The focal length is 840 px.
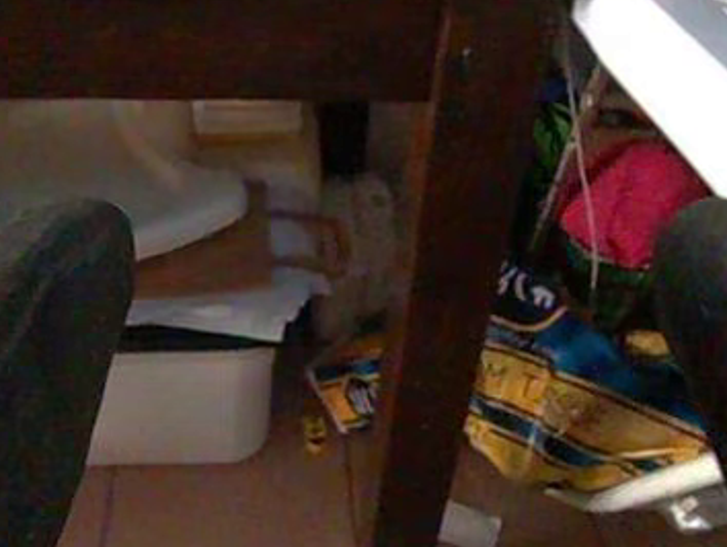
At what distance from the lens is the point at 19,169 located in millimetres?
916

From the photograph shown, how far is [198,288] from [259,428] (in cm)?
21.1

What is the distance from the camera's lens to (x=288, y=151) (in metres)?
1.020

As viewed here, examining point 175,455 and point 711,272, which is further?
point 175,455

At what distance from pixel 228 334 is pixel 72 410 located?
2.544 ft

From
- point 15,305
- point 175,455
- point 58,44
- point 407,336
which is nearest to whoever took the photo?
point 15,305

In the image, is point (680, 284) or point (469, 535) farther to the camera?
point (469, 535)

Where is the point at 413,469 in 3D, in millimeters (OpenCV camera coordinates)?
(41, 159, 701)

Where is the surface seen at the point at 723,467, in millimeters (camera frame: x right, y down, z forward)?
(37, 20, 88)

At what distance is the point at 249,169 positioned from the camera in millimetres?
984

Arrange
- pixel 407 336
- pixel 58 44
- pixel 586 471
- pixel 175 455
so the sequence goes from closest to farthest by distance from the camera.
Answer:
pixel 58 44 < pixel 407 336 < pixel 586 471 < pixel 175 455

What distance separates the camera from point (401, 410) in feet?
2.095

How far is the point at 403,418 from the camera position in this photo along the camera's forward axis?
25.42 inches

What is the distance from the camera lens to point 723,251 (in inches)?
3.60

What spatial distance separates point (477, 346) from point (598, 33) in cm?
25.1

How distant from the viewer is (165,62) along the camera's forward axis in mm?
428

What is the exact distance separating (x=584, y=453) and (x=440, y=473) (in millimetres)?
185

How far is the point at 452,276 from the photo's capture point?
0.545 metres

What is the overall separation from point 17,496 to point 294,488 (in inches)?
36.90

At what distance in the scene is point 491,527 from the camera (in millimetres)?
944

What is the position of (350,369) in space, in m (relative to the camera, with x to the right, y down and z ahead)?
(-0.014, 0.106, 0.954)

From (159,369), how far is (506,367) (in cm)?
35.0

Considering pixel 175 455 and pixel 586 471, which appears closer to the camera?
pixel 586 471
